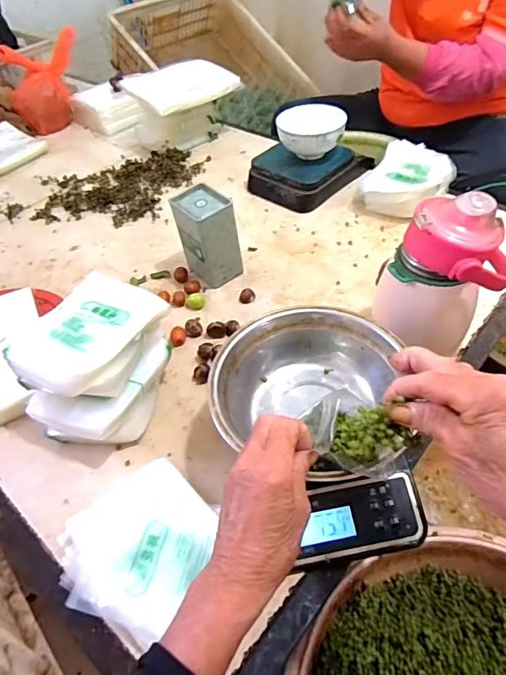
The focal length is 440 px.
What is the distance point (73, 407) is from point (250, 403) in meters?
0.18

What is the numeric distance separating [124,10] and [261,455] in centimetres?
168.9

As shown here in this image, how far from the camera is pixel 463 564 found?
1.814 feet

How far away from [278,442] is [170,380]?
28.9 cm

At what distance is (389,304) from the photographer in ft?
1.69

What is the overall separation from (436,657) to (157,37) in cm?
184.1

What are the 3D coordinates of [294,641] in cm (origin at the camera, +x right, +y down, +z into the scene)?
(3.5, 25.2, 36.6)

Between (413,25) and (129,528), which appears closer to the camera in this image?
(129,528)

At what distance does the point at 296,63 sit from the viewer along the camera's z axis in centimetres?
155.3

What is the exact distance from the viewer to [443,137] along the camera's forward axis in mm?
1062

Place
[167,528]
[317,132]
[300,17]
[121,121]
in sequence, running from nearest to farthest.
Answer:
[167,528], [317,132], [121,121], [300,17]

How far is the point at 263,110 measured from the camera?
1.61 meters

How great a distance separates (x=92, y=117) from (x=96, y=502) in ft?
3.17

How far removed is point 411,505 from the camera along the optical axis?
1.342 feet

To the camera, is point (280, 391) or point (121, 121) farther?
point (121, 121)

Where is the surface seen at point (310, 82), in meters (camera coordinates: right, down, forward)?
(0.193, -0.853, 1.496)

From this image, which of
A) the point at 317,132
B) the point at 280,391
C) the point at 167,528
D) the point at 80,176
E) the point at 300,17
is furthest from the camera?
the point at 300,17

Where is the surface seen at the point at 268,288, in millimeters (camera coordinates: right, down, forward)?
(22, -71, 652)

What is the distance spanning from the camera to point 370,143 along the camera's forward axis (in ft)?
3.73

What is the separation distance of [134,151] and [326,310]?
72.2cm

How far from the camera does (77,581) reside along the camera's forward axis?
1.272 feet

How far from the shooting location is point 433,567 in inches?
21.79

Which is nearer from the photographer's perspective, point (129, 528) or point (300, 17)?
point (129, 528)
